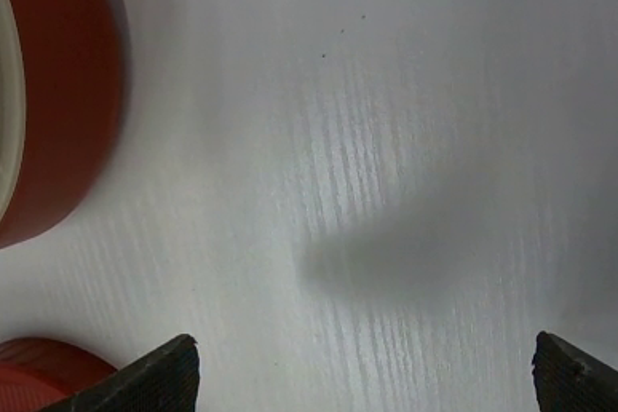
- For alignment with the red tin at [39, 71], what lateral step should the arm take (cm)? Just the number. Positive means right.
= -7.5
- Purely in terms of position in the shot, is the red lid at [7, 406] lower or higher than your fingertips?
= lower
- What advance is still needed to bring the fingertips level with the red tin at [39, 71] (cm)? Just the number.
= 4.8
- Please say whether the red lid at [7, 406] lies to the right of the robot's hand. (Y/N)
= N
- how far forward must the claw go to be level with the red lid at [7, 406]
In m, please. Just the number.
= 0.024
